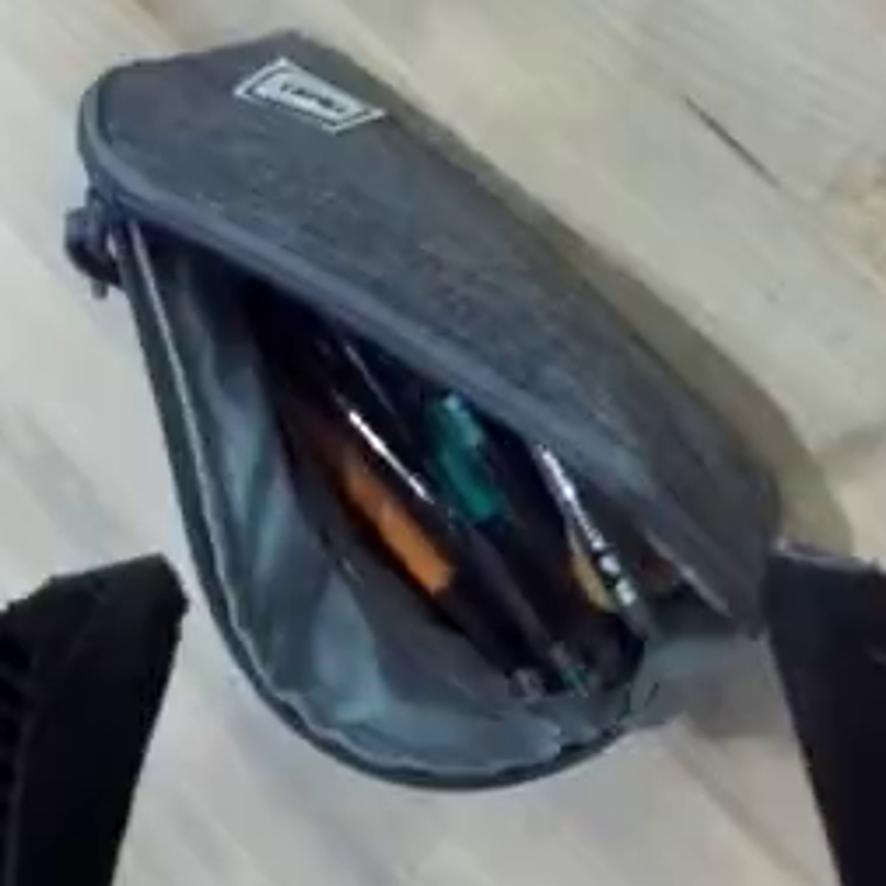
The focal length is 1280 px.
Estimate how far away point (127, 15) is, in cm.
42.0
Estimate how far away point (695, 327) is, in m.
0.348
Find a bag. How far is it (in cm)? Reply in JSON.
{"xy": [281, 201], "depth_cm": 29.9}
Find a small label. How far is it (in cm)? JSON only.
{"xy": [288, 89], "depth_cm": 34.6}
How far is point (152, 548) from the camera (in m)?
0.441
